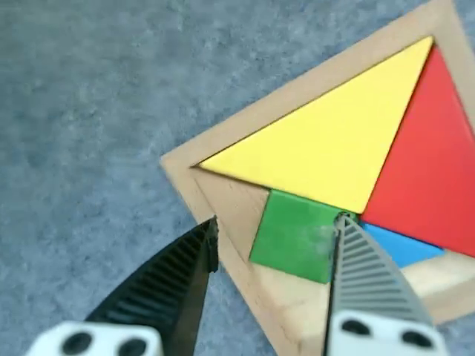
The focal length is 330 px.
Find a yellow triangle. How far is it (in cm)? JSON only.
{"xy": [334, 141], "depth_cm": 12.7}
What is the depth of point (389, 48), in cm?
11.7
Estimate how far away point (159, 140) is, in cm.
14.4
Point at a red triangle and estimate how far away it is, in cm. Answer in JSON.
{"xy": [434, 170], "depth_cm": 12.6}
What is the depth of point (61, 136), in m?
0.149
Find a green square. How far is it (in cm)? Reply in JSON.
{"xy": [293, 233], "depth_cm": 13.9}
